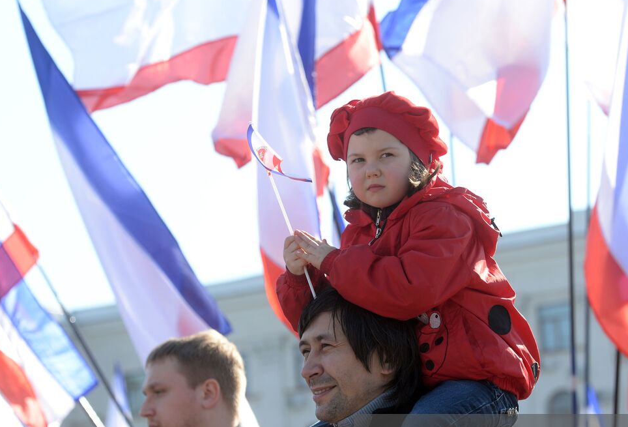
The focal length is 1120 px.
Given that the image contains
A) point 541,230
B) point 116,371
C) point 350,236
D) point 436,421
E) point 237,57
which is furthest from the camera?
point 541,230

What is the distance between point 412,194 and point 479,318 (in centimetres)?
42

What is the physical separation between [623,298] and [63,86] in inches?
149

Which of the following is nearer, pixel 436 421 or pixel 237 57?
pixel 436 421

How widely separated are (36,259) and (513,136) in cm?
334

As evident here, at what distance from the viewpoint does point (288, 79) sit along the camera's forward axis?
255 inches

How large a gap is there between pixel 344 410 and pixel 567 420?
2982mm

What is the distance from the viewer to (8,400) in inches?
302

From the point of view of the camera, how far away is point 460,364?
2645 millimetres

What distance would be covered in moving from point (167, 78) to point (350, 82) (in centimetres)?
123

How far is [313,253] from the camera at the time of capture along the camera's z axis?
2858mm

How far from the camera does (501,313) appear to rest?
271 centimetres

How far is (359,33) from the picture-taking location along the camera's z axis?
294 inches

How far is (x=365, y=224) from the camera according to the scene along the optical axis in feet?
9.91

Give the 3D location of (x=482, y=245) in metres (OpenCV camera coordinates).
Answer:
(0.42, 0.08, 2.79)

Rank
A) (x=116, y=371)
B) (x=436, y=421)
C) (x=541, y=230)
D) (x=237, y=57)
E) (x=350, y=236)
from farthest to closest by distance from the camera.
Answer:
(x=541, y=230) → (x=116, y=371) → (x=237, y=57) → (x=350, y=236) → (x=436, y=421)

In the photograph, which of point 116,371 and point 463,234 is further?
point 116,371

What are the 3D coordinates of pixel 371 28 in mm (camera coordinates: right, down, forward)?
(384, -1242, 7577)

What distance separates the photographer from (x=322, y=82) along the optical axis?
7.46 metres

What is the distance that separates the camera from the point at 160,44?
760cm

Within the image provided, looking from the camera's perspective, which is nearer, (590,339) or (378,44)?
(378,44)

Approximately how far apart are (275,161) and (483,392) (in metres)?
1.22

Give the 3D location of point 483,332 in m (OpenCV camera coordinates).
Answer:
(0.40, 0.28, 2.67)
